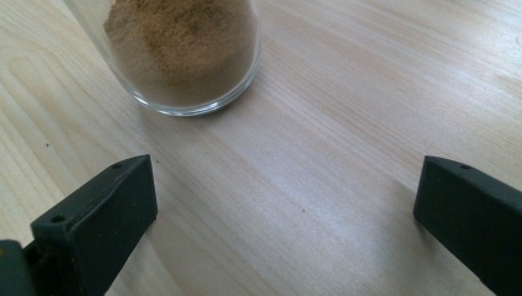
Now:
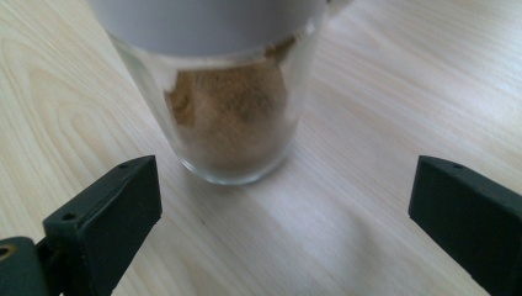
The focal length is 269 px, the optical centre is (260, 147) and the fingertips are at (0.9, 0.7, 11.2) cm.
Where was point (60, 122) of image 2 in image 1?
out of view
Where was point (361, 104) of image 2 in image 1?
[336, 35]
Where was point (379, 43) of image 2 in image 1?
out of view
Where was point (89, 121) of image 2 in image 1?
[29, 65]
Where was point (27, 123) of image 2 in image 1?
out of view
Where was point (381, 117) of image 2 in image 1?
[358, 48]
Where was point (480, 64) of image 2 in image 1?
out of view
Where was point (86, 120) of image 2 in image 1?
[26, 64]
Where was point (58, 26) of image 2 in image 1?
out of view
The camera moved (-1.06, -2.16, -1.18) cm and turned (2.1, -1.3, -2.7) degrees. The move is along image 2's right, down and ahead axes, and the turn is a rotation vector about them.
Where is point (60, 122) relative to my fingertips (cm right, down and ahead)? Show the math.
In image 1: out of view, so can't triangulate
Depth ≈ 12.3 cm
Right of the camera = (x − centre x) × depth / focal length = (60 − 260) × 12.3 / 269 = -9.1 cm
Down from the camera = (y − centre y) × depth / focal length = (122 − 147) × 12.3 / 269 = -1.1 cm
Offset = (right, down, depth) − fingertips = (-9.1, -1.1, 12.3) − (0.9, 0.7, 11.2) = (-10.0, -1.8, 1.1) cm
Between the fingers? no
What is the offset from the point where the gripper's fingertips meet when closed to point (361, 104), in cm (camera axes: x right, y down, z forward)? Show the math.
In image 1: (336, 35)
Lens distortion: small
With the camera's turn undone = (336, 35) rotated by (-2.1, 1.3, 2.7) degrees = (346, 49)
Parallax in y = 49 − 104 = -55 px
Pixels from centre = 49 − 147 = -98 px
Depth = (focal length × move down − pixels from centre × move ahead) / parallax = (269 × (-2.16) − (-98) × (-1.18)) / (-55) = (-581.04 − 115.64) / (-55) = -696.68 / (-55) = 12.7 cm
Right of the camera = (x − centre x) × depth / focal length = (361 − 260) × 12.7 / 269 = 4.8 cm
Down from the camera = (y − centre y) × depth / focal length = (104 − 147) × 12.7 / 269 = -2.0 cm
Offset = (right, down, depth) − fingertips = (4.8, -2.0, 12.7) − (0.9, 0.7, 11.2) = (3.9, -2.7, 1.5) cm
Between the fingers? no
